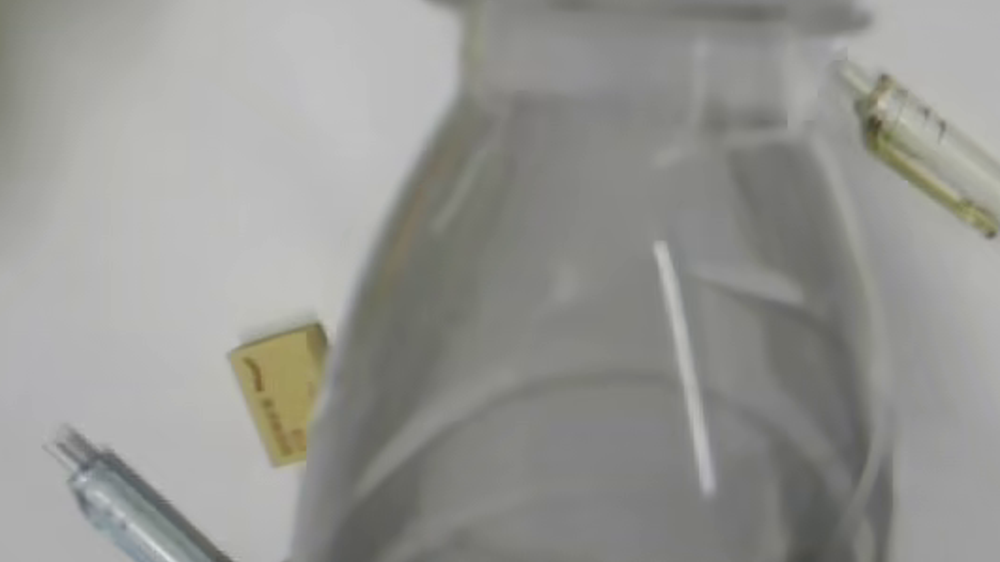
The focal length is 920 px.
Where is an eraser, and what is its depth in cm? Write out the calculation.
Position in the image: (279, 393)
Endpoints: (273, 333), (307, 436)
Span in the image = √((307 − 273)² + (436 − 333)²) = 108 px
Real span ≈ 2.8 cm
Distance = focal length × real span ÷ span in the image = 920 × 2.8 ÷ 108 = 23.9 cm
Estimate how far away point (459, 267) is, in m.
0.250
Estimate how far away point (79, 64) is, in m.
0.230
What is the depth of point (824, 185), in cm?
23.9
